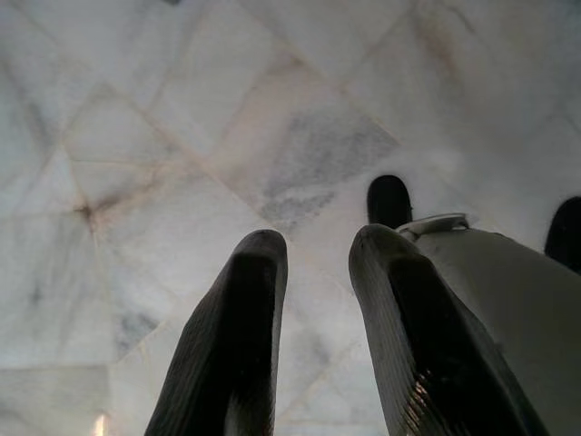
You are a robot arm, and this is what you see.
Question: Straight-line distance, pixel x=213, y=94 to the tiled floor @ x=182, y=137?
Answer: Roughly 98 millimeters

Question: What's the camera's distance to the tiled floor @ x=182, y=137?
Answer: Roughly 677 millimeters

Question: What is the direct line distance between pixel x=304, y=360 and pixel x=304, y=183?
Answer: Roughly 325 millimeters

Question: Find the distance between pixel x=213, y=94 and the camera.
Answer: Roughly 657 millimeters

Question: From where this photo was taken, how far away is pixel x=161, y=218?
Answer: Roughly 703 millimeters

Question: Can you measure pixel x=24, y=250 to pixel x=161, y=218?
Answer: Roughly 328 millimeters

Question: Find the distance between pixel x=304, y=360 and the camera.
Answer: Roughly 683 millimeters

